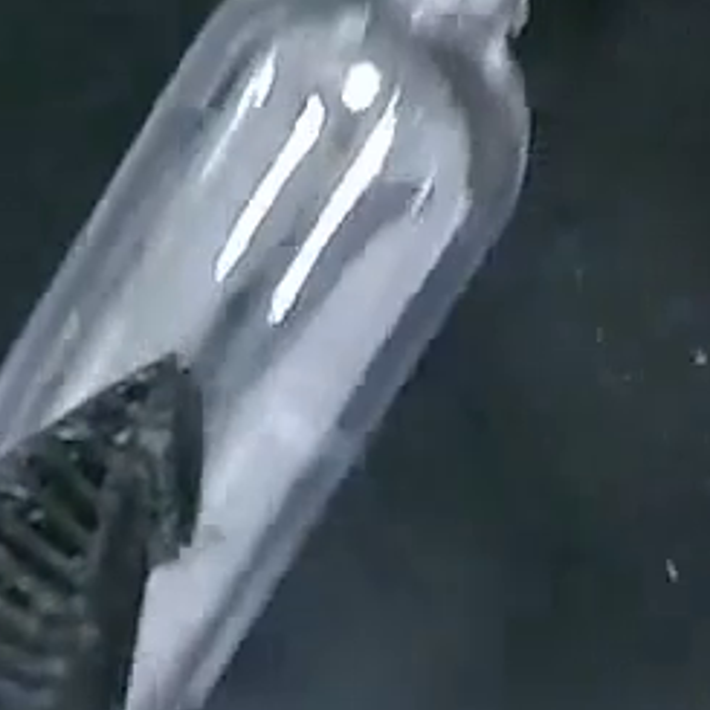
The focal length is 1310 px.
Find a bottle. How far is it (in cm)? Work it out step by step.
Location: (314, 186)
Edges: (109, 190), (403, 375)
Apparent span = √((403 − 109)² + (375 − 190)²) = 347 px
Physical span ≈ 4.8 cm
Distance from the camera = focal length × physical span ÷ apparent span = 1310 × 4.8 ÷ 347 = 18.1 cm
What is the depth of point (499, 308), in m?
0.182
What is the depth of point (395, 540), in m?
0.189
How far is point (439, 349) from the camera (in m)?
0.183
